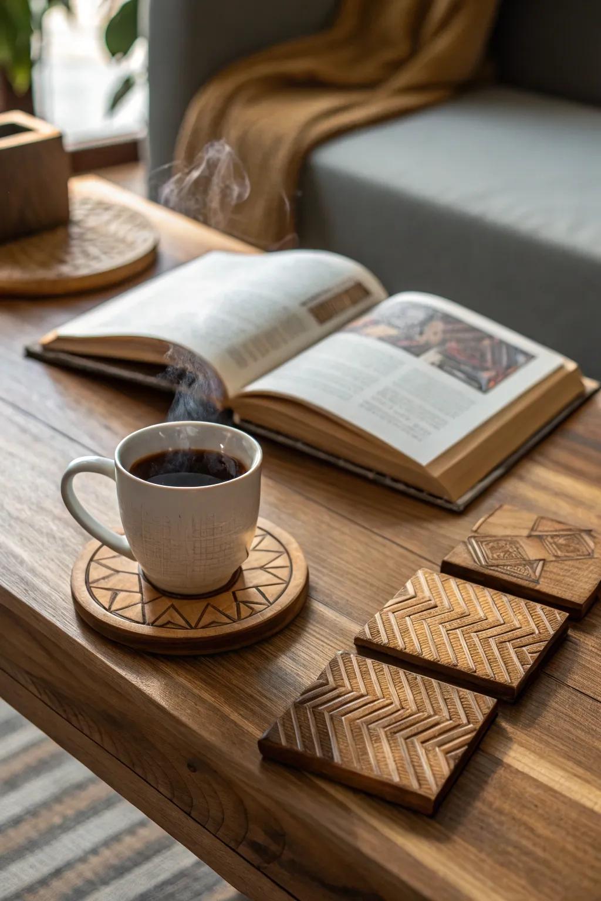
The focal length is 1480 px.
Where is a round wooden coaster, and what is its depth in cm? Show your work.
Location: (192, 617)
Endpoints: (77, 608), (306, 590)
Size in pixels = sqrt((306 - 77)^2 + (608 - 590)^2) = 230 px
Actual size ≈ 12.9 cm
Distance from the camera = focal length * actual size / size in pixels = 1480 * 12.9 / 230 = 83.0 cm
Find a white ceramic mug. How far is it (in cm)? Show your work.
Location: (178, 515)
Endpoints: (64, 474), (253, 529)
Size in pixels = sqrt((253 - 64)^2 + (529 - 474)^2) = 197 px
Actual size ≈ 10.8 cm
Distance from the camera = focal length * actual size / size in pixels = 1480 * 10.8 / 197 = 81.1 cm
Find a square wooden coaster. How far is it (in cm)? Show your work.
Location: (381, 730)
Endpoints: (275, 722), (480, 737)
Size in pixels = sqrt((480 - 275)^2 + (737 - 722)^2) = 206 px
Actual size ≈ 10.5 cm
Distance from the camera = focal length * actual size / size in pixels = 1480 * 10.5 / 206 = 75.4 cm
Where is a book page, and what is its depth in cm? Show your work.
Location: (239, 307)
Endpoints: (58, 332), (385, 291)
Size in pixels = sqrt((385 - 58)^2 + (332 - 291)^2) = 330 px
Actual size ≈ 24.6 cm
Distance from the camera = focal length * actual size / size in pixels = 1480 * 24.6 / 330 = 110.3 cm
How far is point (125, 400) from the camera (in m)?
1.06
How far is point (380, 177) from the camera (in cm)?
156.7
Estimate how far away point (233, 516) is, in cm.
80.5
